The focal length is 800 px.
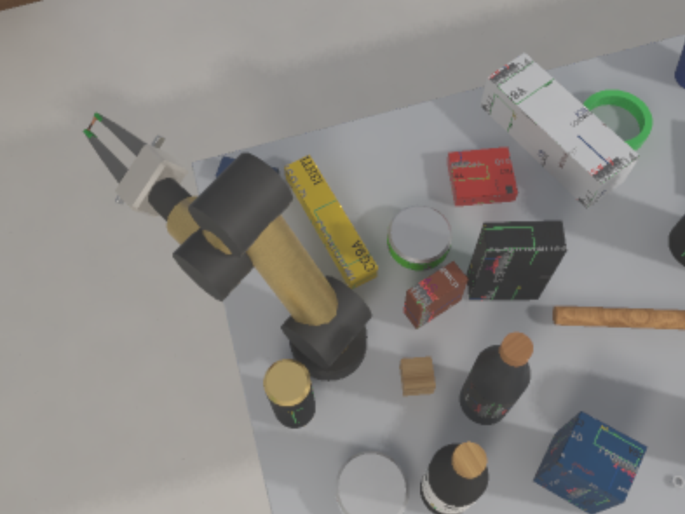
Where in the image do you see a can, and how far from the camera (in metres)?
[419,237], 1.070 metres

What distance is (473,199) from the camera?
1.109 meters

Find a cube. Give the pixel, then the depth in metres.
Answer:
[417,375], 0.997 metres

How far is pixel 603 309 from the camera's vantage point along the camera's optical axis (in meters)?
1.042

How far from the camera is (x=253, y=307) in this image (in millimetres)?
1072

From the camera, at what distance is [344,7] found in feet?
6.672

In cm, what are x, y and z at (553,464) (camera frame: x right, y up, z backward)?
(22.1, -21.8, -88.8)

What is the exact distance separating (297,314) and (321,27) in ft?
4.182

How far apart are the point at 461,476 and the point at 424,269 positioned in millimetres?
351

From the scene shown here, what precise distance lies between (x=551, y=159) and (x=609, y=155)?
7.7 cm

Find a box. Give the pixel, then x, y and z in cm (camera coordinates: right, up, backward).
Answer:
(515, 260), at (19.8, -0.3, -94.6)

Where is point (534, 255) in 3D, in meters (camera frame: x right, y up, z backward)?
(0.216, 0.003, -0.933)

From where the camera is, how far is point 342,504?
0.943m

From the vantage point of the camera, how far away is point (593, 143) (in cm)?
107.8

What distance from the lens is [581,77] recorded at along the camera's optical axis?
1.206m

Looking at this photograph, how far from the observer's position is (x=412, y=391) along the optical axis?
1.004 metres

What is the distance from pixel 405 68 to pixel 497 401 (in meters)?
1.226
